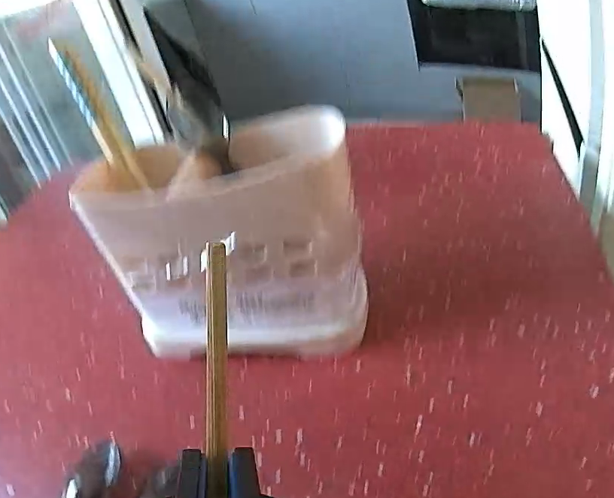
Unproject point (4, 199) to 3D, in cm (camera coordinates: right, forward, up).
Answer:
(-79.5, 105.9, 17.2)

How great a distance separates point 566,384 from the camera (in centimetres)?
24.1

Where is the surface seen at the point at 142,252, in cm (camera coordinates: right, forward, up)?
(-9.3, 25.4, 0.0)

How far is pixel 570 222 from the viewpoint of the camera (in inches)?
14.37

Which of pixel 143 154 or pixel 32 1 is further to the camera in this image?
pixel 32 1

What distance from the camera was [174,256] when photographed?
254 millimetres

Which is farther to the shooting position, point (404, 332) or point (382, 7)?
point (382, 7)

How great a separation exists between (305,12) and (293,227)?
76.01 inches

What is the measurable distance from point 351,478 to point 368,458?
0.048 feet

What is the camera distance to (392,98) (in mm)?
1979

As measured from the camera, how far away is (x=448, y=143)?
521mm

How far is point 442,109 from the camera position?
1.92m

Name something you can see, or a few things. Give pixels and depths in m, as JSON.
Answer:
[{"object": "white holder", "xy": [261, 254], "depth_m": 0.248}]

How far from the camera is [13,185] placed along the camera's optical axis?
1.03 m

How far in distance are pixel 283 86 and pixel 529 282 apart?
201.2cm

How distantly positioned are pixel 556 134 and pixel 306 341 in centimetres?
87.5

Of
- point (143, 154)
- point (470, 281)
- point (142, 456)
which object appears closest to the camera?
point (142, 456)

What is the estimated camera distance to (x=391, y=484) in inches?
8.34
